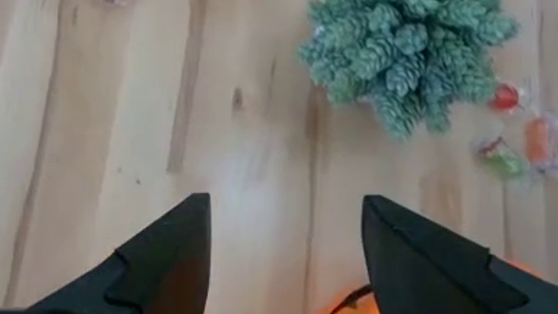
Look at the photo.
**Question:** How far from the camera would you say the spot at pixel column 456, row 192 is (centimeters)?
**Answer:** approximately 42.9 cm

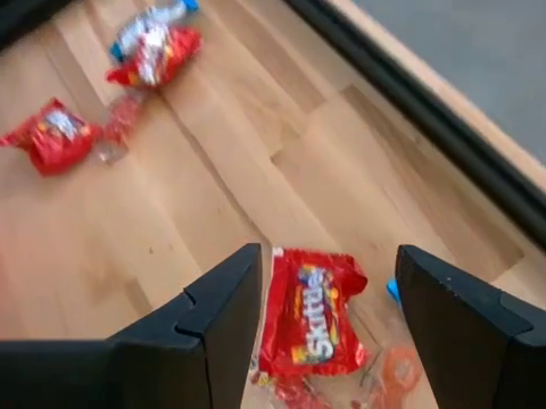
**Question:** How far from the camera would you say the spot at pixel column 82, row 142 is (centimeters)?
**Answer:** approximately 32.1 cm

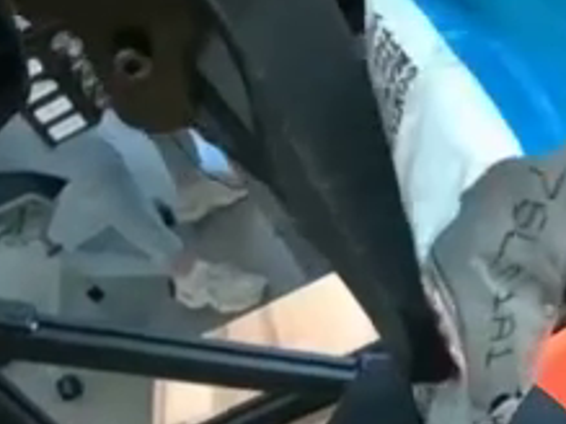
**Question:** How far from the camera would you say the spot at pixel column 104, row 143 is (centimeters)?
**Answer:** approximately 220.1 cm

